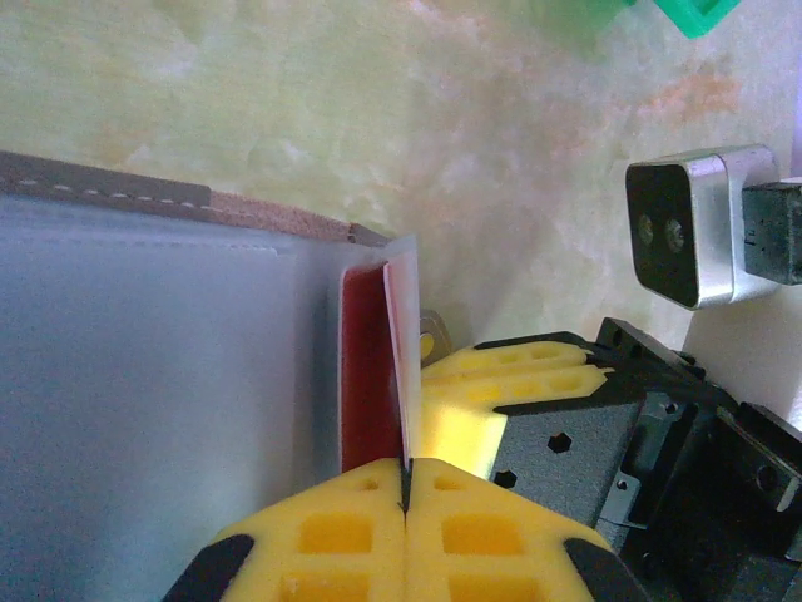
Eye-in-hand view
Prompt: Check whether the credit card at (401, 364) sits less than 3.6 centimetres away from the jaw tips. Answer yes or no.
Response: Yes.

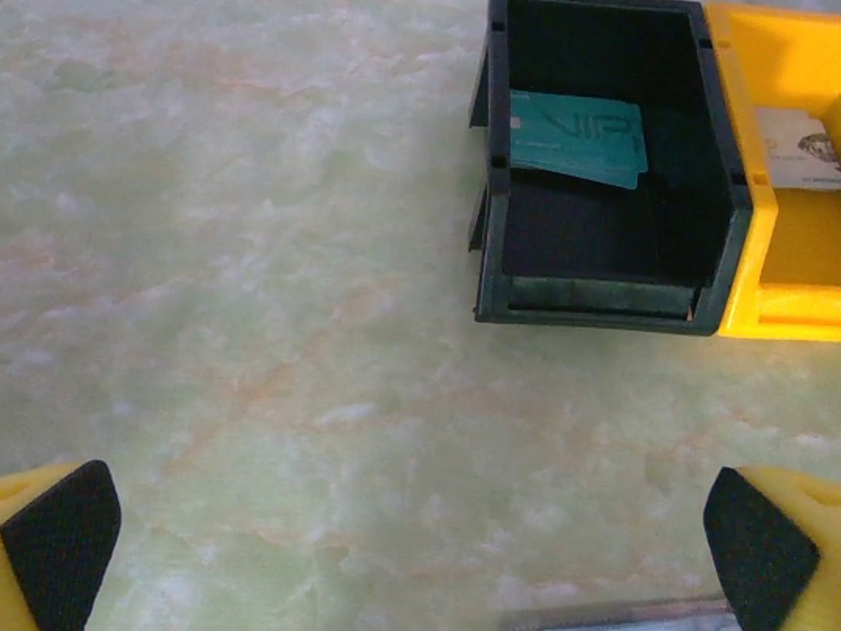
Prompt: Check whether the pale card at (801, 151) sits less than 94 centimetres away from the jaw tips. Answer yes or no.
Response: Yes.

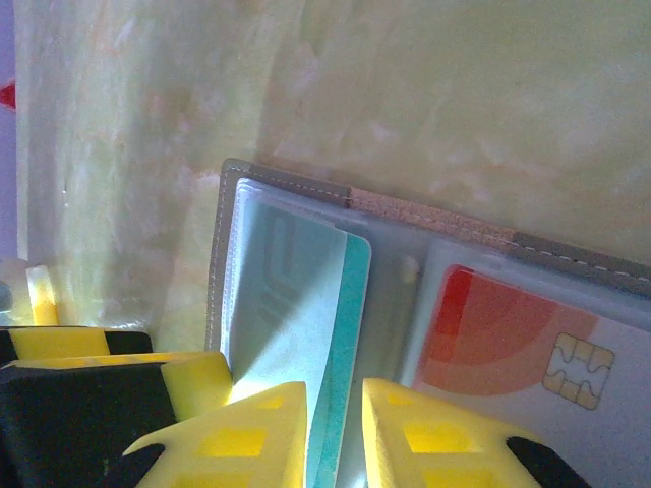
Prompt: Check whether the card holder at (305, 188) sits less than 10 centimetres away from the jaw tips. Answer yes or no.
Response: Yes.

